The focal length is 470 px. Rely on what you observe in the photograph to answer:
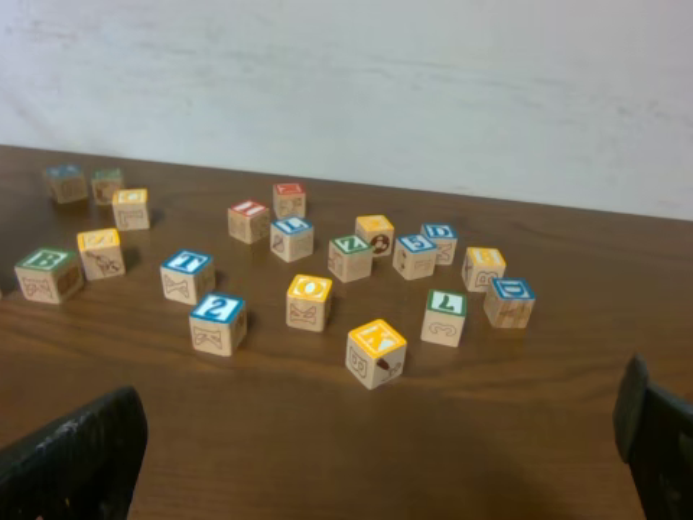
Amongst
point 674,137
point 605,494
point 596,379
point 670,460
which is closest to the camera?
point 670,460

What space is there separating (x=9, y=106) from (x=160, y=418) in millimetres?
531

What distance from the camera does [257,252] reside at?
1.501 feet

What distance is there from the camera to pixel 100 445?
8.0 cm

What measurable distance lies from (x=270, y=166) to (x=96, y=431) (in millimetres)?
563

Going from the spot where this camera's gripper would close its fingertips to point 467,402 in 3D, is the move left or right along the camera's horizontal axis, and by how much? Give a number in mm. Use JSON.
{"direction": "right", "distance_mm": 76}

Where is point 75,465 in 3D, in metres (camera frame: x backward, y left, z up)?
(-0.074, 0.041, -0.032)

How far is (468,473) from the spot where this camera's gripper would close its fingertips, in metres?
0.20

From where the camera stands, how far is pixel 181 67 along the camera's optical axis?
1.861 ft

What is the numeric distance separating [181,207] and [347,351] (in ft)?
0.97

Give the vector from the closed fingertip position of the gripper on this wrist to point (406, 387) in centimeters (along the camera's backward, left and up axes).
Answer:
(-22.6, -3.6, -5.3)

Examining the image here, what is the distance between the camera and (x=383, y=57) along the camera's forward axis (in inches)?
21.17

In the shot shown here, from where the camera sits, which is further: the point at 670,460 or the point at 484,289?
the point at 484,289

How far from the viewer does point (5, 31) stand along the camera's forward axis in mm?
567

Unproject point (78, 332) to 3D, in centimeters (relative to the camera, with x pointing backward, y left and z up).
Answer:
(-35.0, 19.3, -5.3)

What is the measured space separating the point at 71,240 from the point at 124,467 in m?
0.43

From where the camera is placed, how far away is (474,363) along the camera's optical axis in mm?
345

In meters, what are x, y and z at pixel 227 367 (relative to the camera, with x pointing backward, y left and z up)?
(-0.329, 0.081, -0.074)

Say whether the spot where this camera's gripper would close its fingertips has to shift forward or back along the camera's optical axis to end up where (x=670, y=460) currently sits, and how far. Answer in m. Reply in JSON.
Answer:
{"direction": "back", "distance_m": 0.017}

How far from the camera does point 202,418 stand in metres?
0.29

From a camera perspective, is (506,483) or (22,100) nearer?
(506,483)

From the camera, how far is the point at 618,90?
1.730 feet

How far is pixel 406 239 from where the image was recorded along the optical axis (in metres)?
0.43

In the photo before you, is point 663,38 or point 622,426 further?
point 663,38

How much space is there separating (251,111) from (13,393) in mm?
399

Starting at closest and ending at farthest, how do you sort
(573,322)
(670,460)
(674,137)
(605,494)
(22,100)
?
(670,460)
(605,494)
(573,322)
(674,137)
(22,100)

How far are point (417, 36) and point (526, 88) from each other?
14.1 cm
